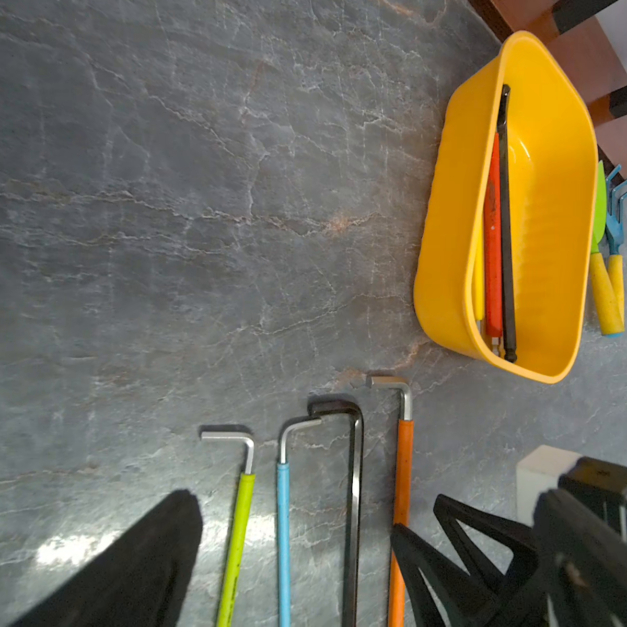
(1) Are my fingertips within 20 centimeters of the yellow storage box at [550, 129]? (yes/no)
Solution: no
